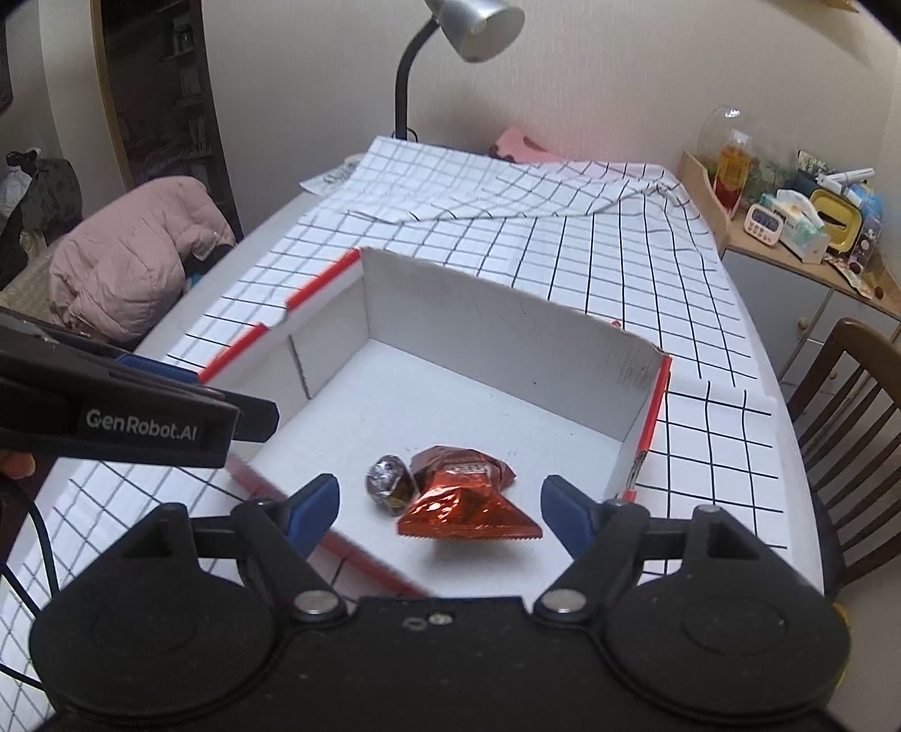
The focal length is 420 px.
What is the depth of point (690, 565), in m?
0.06
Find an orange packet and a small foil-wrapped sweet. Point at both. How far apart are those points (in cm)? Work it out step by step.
Orange packet: pixel (462, 496), depth: about 24.8 cm
Small foil-wrapped sweet: pixel (389, 481), depth: about 29.2 cm
Gap across the image: about 5.0 cm
Depth gap = 29.2 - 24.8 = 4.4 cm
Total distance = sqrt(gap across the image^2 + depth gap^2) = sqrt(5.0^2 + 4.4^2) = 6.7 cm
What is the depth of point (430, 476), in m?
0.27
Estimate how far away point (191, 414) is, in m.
0.10
